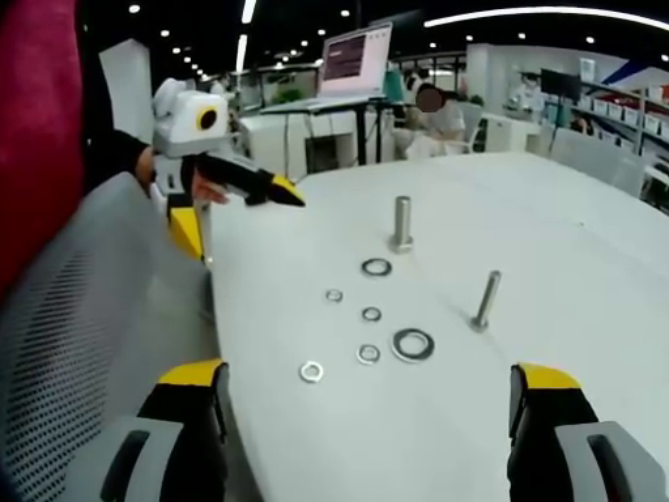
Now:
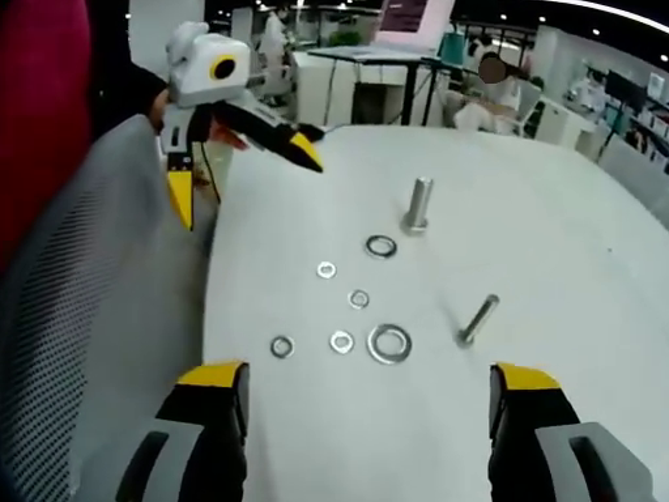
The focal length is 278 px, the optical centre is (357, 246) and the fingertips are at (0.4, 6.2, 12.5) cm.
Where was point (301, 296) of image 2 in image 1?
[315, 323]
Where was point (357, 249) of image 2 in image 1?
[355, 273]
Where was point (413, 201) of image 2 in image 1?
[397, 222]
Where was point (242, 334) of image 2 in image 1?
[268, 368]
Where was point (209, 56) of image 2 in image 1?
[195, 108]
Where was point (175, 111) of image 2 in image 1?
[165, 161]
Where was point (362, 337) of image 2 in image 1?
[385, 346]
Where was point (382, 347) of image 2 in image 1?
[406, 349]
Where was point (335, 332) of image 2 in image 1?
[358, 347]
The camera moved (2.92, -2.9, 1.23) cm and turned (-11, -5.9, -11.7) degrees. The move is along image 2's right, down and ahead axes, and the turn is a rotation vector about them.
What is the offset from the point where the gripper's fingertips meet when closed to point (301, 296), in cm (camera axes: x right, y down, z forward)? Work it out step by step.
In image 1: (315, 323)
Lens distortion: small
Corrected for the turn = (315, 323) rotated by (11, 5.9, 11.7) degrees = (336, 261)
Parallax in x = 336 - 301 = 35 px
Pixels from centre = 336 - 357 = -21 px
Depth = (focal length * move right - pixels from centre * move ahead) / parallax = (278 * 2.92 - (-21) * 1.23) / 35 = (811.76 - (-25.83)) / 35 = 837.59 / 35 = 23.9 cm
Right of the camera ≈ -5.0 cm
Down from the camera ≈ 4.4 cm
Offset = (right, down, depth) - fingertips = (-5.0, 4.4, 23.9) - (0.4, 6.2, 12.5) = (-5.4, -1.8, 11.4) cm
Between the fingers? no
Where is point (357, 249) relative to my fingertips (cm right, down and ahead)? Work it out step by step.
In image 1: (355, 273)
Lens distortion: small
Corrected for the turn = (355, 273) rotated by (11, 5.9, 11.7) degrees = (384, 222)
Parallax in x = 384 - 357 = 27 px
Pixels from centre = 384 - 357 = 27 px
Depth = (focal length * move right - pixels from centre * move ahead) / parallax = (278 * 2.92 - 27 * 1.23) / 27 = (811.76 - 33.21) / 27 = 778.55 / 27 = 28.8 cm
Right of the camera = (x - centre x) * depth / focal length = (357 - 357) * 28.8 / 278 = 0.0 cm
Down from the camera = (y - centre y) * depth / focal length = (249 - 246) * 28.8 / 278 = 0.3 cm
Offset = (right, down, depth) - fingertips = (0.0, 0.3, 28.8) - (0.4, 6.2, 12.5) = (-0.4, -5.9, 16.3) cm
Between the fingers? no
